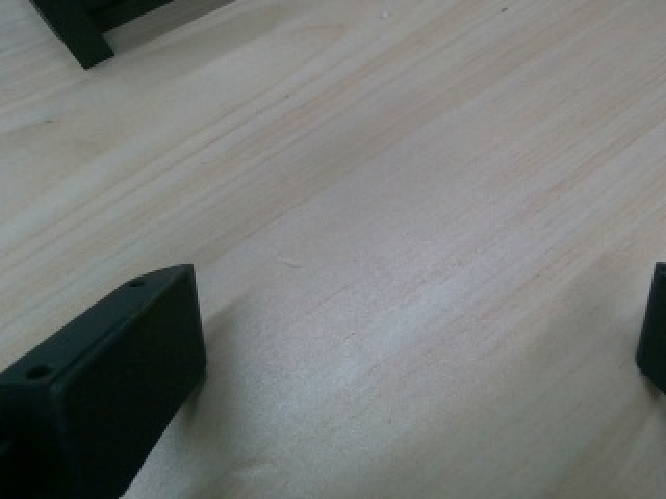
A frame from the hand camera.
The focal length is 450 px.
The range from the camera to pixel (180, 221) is 5.2 inches.
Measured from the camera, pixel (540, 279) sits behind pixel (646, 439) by 0.8 inches.
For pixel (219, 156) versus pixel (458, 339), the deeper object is pixel (219, 156).
